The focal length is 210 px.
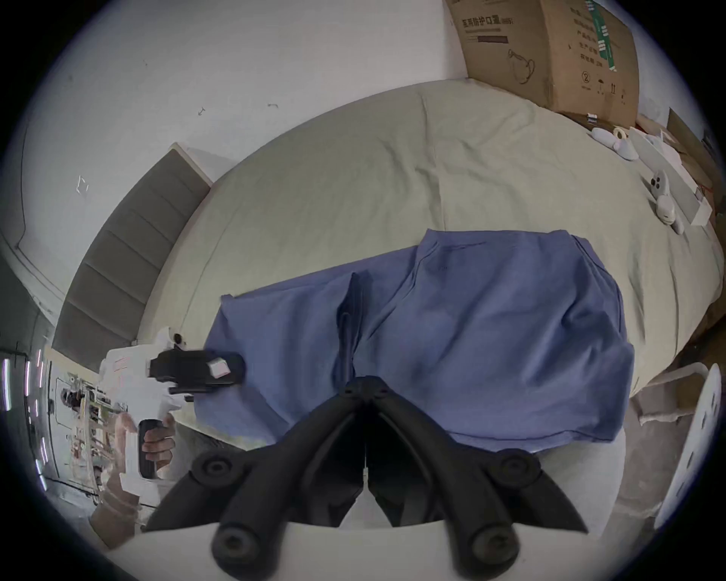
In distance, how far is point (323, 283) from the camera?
0.757 feet

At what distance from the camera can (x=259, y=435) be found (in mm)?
165

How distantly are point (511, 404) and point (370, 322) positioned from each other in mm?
134

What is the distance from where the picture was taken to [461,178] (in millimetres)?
245

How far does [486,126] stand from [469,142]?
93mm

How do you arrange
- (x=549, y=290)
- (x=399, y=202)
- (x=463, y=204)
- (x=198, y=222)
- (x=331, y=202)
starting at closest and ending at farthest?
(x=549, y=290)
(x=463, y=204)
(x=399, y=202)
(x=331, y=202)
(x=198, y=222)

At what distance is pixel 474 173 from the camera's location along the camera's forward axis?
9.55 inches

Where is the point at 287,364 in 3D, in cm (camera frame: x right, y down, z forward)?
(-7.2, 7.1, 19.1)

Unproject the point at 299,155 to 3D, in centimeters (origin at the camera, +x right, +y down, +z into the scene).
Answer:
(-17.6, -37.6, 50.5)

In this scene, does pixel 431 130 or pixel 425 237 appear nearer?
pixel 425 237

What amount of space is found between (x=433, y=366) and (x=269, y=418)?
6.35 inches

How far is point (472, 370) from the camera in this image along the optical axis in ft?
0.462

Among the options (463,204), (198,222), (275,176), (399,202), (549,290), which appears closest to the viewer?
(549,290)

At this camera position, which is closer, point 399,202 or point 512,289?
point 512,289

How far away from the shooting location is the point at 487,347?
144 mm

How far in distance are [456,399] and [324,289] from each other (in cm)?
15.9

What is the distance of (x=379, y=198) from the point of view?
0.280 metres

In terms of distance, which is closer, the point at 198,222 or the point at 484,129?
the point at 484,129

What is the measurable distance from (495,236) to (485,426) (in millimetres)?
173

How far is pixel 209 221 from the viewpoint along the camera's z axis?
56.0 centimetres

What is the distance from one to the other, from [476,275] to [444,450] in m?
0.160

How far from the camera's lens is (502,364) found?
134 millimetres

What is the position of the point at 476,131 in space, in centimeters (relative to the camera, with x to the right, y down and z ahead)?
(21.5, -30.2, 29.5)
